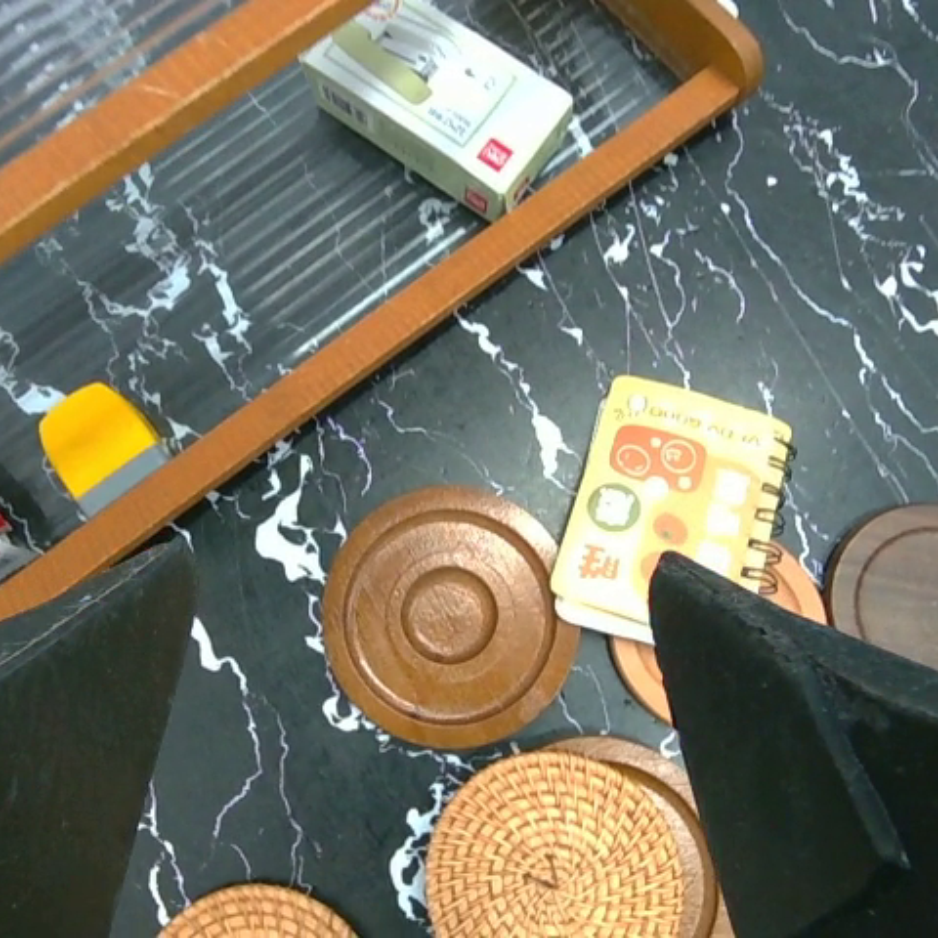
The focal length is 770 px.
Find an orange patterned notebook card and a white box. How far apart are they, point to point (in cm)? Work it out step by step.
Orange patterned notebook card: pixel (677, 499), depth ~ 31.9 cm
White box: pixel (442, 98), depth ~ 33.6 cm
Offset across the image ~ 20.1 cm
Depth offset = 33.6 - 31.9 = 1.7 cm
Distance = sqrt(offset across the image**2 + depth offset**2) = sqrt(20.1**2 + 1.7**2) = 20.2 cm
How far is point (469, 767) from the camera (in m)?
0.319
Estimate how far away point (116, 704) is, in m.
0.114
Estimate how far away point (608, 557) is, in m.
0.313
